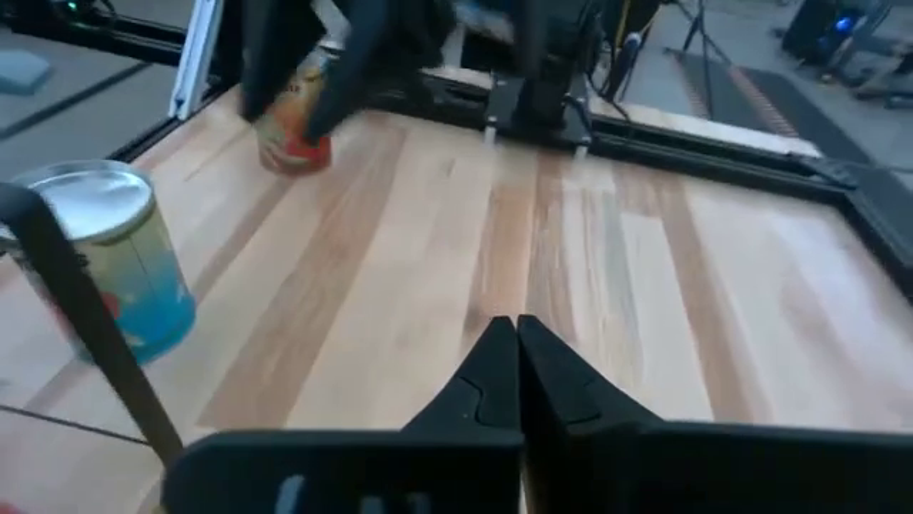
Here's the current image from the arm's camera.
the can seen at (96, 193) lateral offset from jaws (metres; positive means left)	0.197
